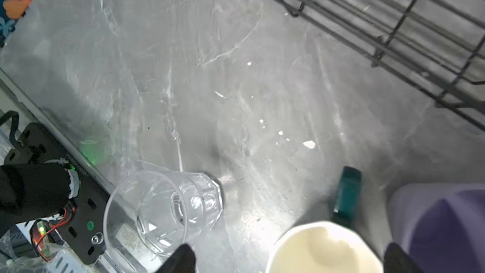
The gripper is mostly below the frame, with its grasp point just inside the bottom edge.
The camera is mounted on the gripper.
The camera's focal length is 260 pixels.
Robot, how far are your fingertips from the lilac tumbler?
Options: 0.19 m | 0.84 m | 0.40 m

0.19 m

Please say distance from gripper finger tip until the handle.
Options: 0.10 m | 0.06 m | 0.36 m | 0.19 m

0.10 m

